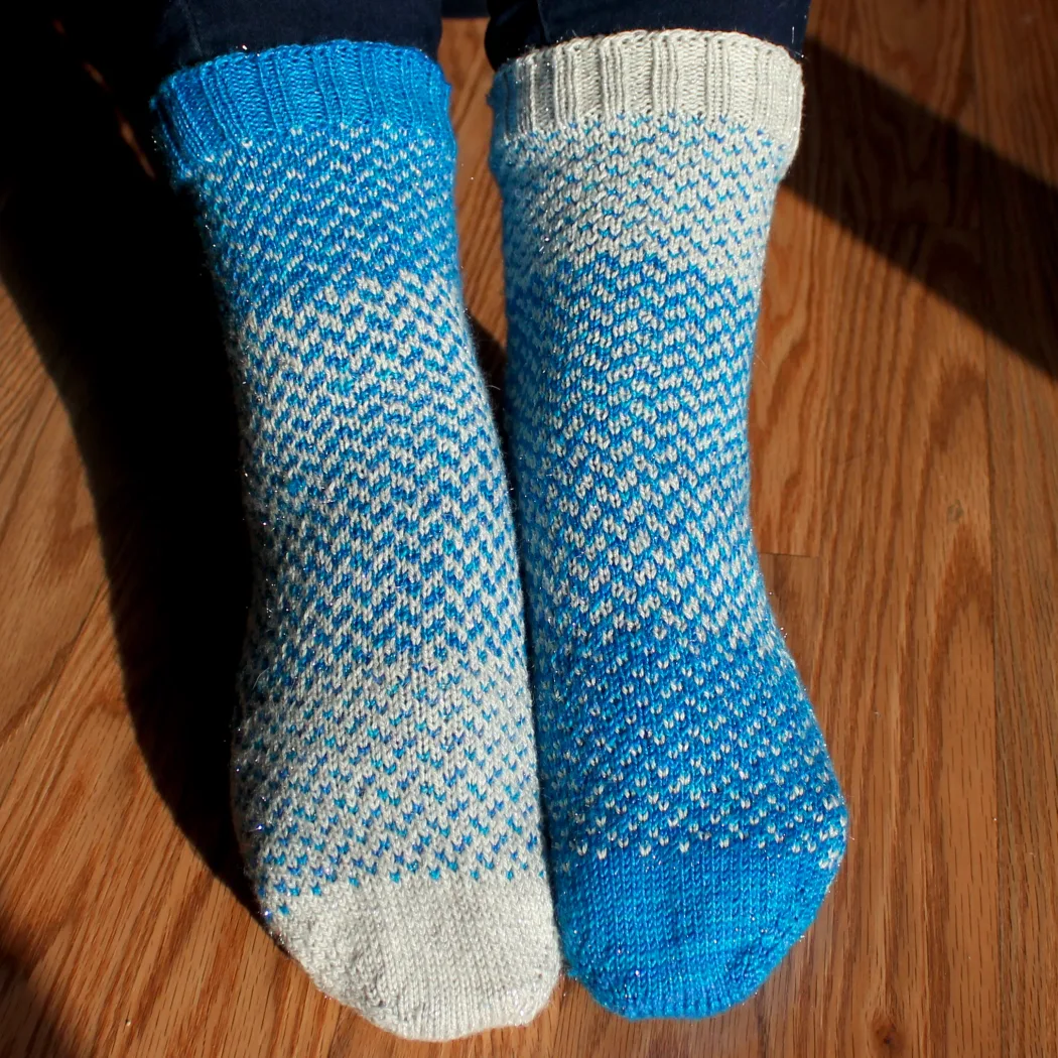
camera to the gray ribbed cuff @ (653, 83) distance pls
20.1 in

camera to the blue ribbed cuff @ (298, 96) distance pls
20.0 in

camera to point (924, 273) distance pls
25.9 in

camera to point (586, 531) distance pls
19.7 in

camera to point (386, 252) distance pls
20.1 in

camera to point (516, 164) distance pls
21.1 in

